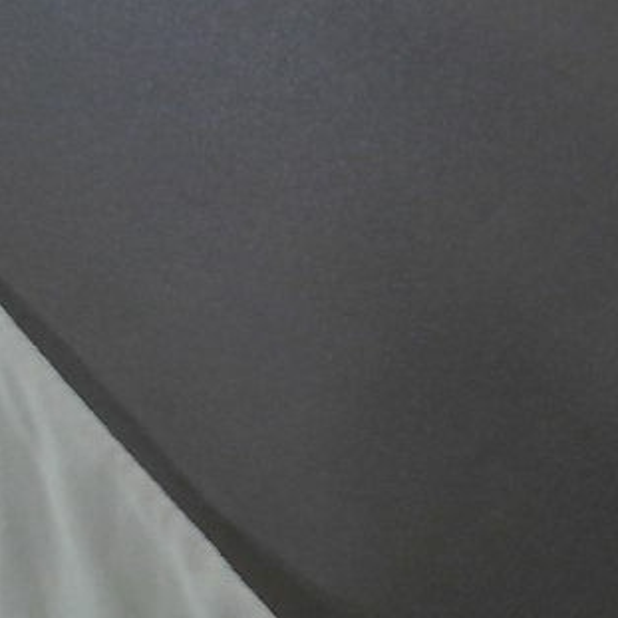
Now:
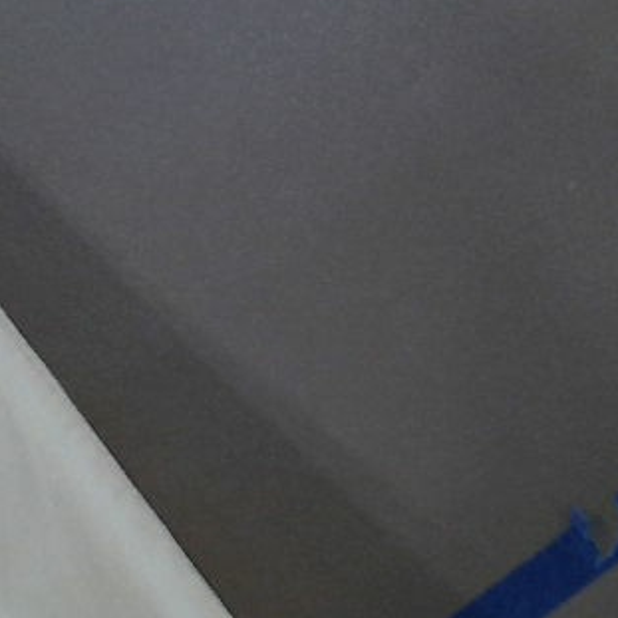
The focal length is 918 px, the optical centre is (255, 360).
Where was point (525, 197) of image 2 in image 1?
out of view
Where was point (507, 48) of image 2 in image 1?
[592, 182]
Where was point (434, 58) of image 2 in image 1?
[510, 194]
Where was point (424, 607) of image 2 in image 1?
out of view
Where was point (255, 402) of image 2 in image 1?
[331, 579]
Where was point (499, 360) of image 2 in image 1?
[607, 529]
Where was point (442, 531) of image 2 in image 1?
out of view
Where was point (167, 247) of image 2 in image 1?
[225, 405]
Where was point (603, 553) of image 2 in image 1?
out of view
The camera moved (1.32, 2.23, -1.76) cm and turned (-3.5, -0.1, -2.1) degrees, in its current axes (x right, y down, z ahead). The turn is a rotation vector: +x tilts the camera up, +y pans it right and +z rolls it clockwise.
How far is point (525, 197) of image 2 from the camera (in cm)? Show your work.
In image 1: out of view, so can't triangulate
Depth by eye ≈ 18.4 cm
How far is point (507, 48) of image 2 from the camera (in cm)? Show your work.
In image 1: (592, 182)
Lens distortion: small
With the camera's turn undone = (592, 182) rotated by (3.5, 0.1, 2.1) degrees = (606, 136)
Disparity in x = 606 - 507 = 99 px
Pixels from centre = 606 - 255 = 351 px
Depth = (focal length * move right - pixels from centre * move ahead) / disparity = (918 * 1.32 - 351 * (-1.76)) / 99 = (1211.76 - (-617.76)) / 99 = 1829.52 / 99 = 18.5 cm
